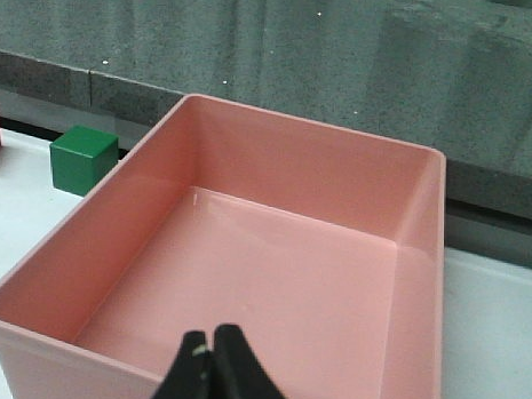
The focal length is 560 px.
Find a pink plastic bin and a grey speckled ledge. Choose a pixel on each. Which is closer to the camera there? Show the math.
Pink plastic bin: at (286, 228), depth ≈ 54.3 cm
Grey speckled ledge: at (469, 79), depth ≈ 66.4 cm
Depths: 54.3 < 66.4
Closer: pink plastic bin
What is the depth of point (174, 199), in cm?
54.9
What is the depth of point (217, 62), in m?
0.62
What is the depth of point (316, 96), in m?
0.58
